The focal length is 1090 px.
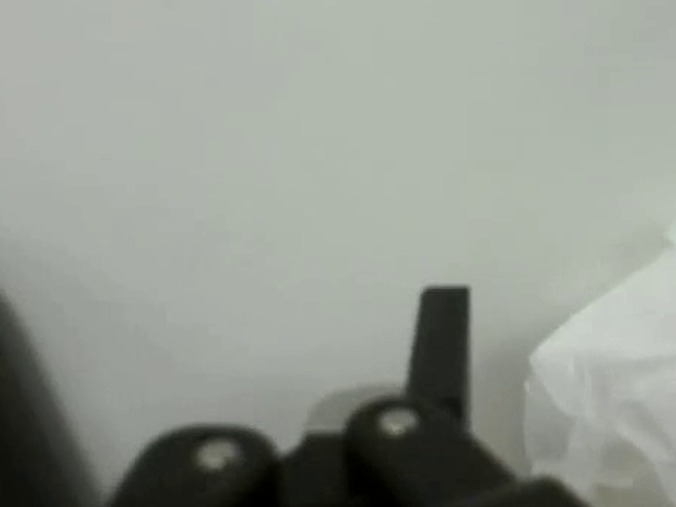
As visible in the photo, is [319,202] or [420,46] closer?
[420,46]

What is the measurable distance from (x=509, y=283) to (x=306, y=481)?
10.2 cm

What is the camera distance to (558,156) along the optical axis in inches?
7.74

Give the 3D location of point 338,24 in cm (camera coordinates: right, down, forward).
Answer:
(0.0, -4.1, 19.7)

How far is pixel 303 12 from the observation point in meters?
0.197

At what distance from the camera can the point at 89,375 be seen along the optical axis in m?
0.258

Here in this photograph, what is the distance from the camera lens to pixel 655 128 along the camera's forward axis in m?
0.188

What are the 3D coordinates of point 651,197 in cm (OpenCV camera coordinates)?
(5.8, -1.0, 19.5)

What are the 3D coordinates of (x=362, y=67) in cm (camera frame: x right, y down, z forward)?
(0.5, -3.4, 19.9)

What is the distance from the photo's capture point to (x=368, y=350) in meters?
0.232

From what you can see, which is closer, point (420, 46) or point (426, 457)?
point (426, 457)

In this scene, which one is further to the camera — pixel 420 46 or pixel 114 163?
pixel 114 163

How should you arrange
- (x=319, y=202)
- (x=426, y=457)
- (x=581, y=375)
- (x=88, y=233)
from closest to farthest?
(x=426, y=457) → (x=581, y=375) → (x=319, y=202) → (x=88, y=233)

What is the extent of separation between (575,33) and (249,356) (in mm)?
103

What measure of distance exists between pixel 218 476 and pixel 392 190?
10.7 centimetres

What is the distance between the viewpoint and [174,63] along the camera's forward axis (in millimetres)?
211

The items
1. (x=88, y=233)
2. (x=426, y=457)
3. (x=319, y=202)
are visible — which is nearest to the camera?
(x=426, y=457)

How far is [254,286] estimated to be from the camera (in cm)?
23.2

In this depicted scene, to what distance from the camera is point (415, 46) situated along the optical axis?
19.4 cm

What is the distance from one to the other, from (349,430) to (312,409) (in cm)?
12.4

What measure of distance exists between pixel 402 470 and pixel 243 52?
11.3 cm

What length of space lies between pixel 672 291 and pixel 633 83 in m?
0.039

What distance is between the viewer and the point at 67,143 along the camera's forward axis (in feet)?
0.745
